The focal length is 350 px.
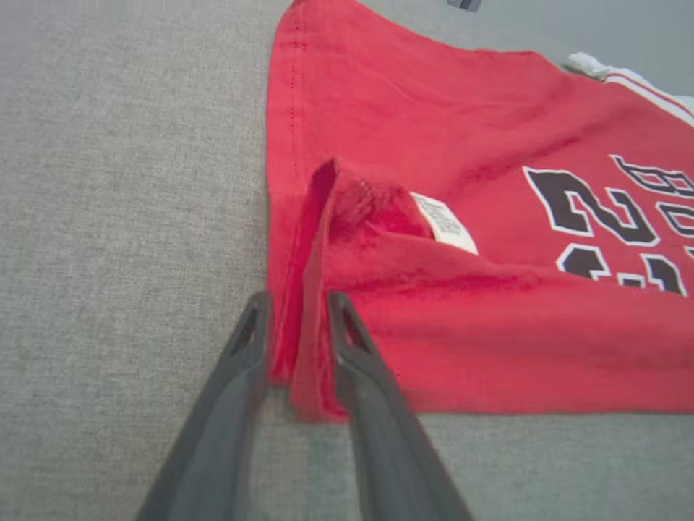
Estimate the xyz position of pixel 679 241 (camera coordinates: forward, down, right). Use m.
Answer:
(0.214, -0.011, 0.191)

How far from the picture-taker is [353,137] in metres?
0.177

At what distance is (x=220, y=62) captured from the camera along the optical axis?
7.33 inches

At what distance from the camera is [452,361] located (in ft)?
0.428

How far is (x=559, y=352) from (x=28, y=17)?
0.306m

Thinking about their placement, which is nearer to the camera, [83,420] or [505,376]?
[83,420]

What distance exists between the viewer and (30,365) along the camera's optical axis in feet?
0.302

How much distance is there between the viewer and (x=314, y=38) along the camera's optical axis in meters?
0.201

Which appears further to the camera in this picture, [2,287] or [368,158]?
[368,158]

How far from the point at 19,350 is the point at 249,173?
104mm

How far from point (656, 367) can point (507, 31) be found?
32.4cm

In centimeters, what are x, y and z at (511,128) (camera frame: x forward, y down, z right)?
(22.0, -7.8, 9.7)

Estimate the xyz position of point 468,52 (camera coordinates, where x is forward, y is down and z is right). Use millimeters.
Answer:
(253, -142, 82)

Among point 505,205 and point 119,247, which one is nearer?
point 119,247

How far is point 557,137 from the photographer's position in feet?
0.741

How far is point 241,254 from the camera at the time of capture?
0.433 ft

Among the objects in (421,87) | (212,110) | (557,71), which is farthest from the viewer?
(557,71)

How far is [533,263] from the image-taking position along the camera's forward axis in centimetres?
16.8

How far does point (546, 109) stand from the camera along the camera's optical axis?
0.787 ft

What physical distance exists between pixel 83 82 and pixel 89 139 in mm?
40

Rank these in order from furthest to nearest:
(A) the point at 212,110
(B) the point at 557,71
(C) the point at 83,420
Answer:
(B) the point at 557,71, (A) the point at 212,110, (C) the point at 83,420

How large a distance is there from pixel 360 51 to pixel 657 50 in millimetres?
880

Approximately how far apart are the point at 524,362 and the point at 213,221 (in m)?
0.132
